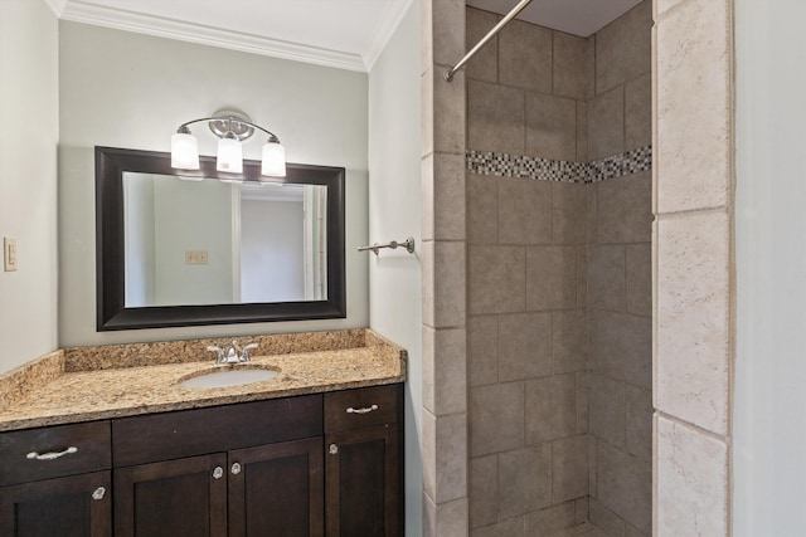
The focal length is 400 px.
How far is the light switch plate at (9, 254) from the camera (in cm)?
144.9
